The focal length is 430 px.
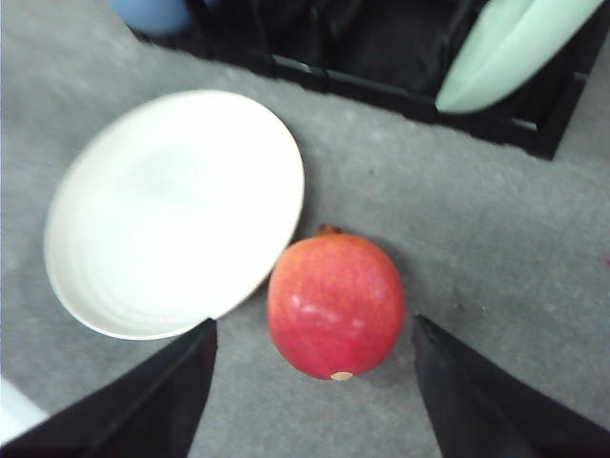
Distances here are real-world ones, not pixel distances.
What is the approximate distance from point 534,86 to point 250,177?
20.4cm

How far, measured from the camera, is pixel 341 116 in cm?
34.4

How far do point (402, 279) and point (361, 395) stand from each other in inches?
3.00

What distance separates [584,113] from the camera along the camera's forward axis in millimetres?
299

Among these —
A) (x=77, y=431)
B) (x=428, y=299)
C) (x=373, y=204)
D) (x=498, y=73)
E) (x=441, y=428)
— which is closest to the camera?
(x=77, y=431)

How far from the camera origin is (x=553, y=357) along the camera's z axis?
243 millimetres

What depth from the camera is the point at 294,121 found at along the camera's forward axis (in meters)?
0.354

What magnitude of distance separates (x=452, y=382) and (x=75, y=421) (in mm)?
74

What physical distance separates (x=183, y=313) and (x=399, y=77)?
0.240m

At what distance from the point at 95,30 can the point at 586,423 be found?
53.7 cm

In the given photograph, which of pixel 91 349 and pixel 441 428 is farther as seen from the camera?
pixel 91 349

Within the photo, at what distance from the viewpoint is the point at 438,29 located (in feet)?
1.143

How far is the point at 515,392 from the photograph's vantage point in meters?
0.083

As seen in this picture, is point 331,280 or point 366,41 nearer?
point 331,280

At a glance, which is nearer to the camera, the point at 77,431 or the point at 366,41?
the point at 77,431

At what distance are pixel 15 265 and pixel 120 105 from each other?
168 millimetres

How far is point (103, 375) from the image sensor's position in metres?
0.303

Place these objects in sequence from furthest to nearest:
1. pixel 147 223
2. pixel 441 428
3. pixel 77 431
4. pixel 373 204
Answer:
pixel 147 223
pixel 373 204
pixel 441 428
pixel 77 431

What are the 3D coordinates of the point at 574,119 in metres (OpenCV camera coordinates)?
(0.180, -0.074, 0.299)

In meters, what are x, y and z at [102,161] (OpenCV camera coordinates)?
(-0.176, -0.055, 0.361)

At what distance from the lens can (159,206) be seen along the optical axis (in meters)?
0.349

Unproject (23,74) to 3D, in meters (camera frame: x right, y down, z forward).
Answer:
(-0.309, -0.163, 0.459)

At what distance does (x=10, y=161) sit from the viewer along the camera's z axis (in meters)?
0.411
